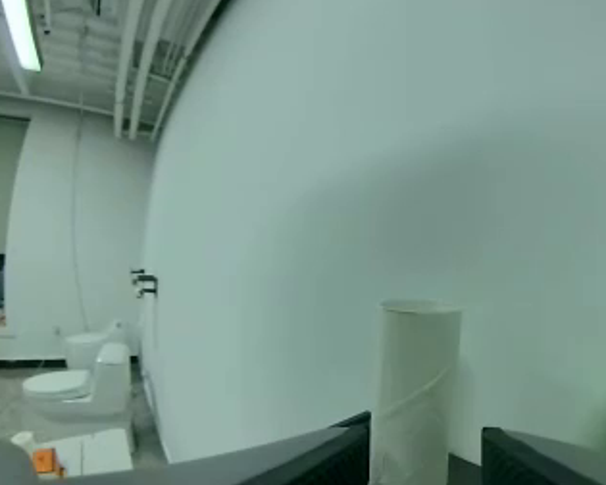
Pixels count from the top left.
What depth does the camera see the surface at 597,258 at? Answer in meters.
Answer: 0.087 m
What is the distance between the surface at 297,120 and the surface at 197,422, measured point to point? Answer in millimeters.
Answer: 774 mm
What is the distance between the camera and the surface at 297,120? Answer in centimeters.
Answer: 36.6 cm
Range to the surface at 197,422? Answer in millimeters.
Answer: 735 mm
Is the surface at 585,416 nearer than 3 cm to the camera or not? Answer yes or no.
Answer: no
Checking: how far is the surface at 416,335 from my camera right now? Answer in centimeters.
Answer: 10.5 cm
